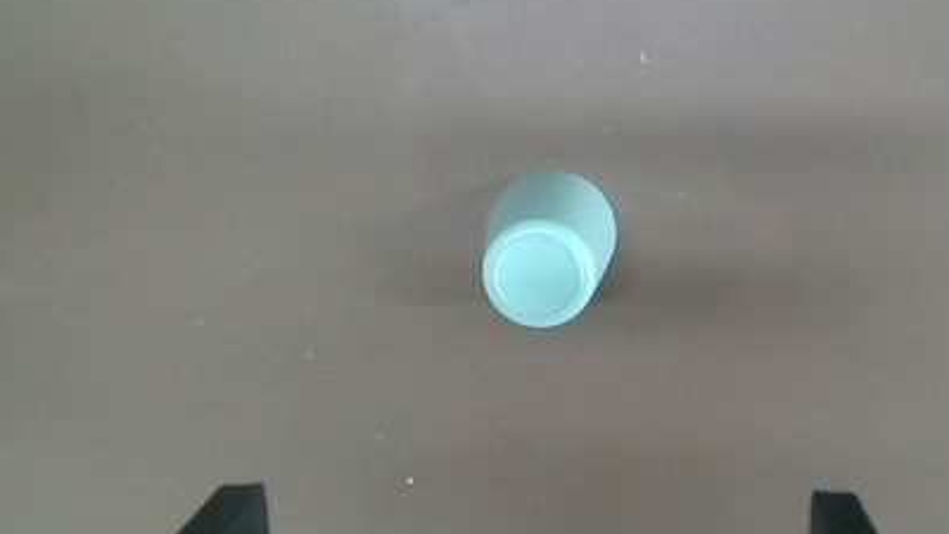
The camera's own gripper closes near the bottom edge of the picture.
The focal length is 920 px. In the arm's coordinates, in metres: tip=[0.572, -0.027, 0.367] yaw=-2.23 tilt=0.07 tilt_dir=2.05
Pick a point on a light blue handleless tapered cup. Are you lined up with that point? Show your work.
Light blue handleless tapered cup: pixel (551, 231)
Going straight down, the gripper lands at: (601, 167)
Gap right in the image ≈ -0.022 m
Gap up in the image ≈ -0.017 m
Image right, in the arm's axes = (cos(yaw), sin(yaw)) = (cos(-2.23), sin(-2.23)) = (-0.612, -0.790)
Image up, in the arm's axes = (-sin(yaw), cos(yaw)) = (0.790, -0.612)
Move = gap right * image right + gap up * image up = -0.022 * (-0.612, -0.790) + (-0.017) * (0.790, -0.612) = (0.000, 0.028) m
Target = tip + move = (0.572, -0.027) + (0.000, 0.028) = (0.572, 0.001) m
Length of the move = sqrt(0.000^2 + 0.028^2) = 0.028 m
Lined up (within 0.02 m)? 0.028 >= 0.02, so no
